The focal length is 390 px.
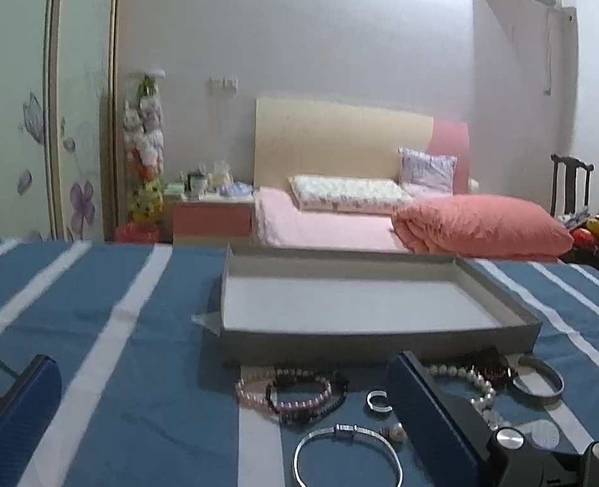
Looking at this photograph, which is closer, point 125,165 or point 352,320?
point 352,320

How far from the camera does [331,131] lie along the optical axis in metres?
2.306

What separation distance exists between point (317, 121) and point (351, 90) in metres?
0.321

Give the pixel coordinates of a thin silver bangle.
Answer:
(349, 472)

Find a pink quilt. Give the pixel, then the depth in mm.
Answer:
(476,226), 1341 mm

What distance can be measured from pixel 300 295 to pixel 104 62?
209.0 centimetres

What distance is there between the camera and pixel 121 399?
23.8 centimetres

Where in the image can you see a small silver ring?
(379, 402)

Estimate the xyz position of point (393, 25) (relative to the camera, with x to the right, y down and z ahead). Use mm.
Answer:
(672, -1401, 2222)

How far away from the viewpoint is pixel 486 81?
2430 mm

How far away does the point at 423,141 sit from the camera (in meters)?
2.406

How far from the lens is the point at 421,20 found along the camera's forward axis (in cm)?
223.7

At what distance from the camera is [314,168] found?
2342 millimetres

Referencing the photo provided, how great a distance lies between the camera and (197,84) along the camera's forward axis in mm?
2152

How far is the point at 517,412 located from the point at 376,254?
0.936ft

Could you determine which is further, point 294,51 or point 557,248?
point 294,51

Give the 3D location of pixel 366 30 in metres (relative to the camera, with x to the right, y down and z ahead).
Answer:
(0.481, -1.335, 2.210)

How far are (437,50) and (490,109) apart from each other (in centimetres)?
58.0

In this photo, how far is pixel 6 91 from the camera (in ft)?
3.125

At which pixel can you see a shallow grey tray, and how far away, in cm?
(374,341), 30.8 cm

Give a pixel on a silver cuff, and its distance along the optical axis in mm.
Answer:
(538, 381), 304 mm

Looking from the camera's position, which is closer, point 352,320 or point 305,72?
point 352,320
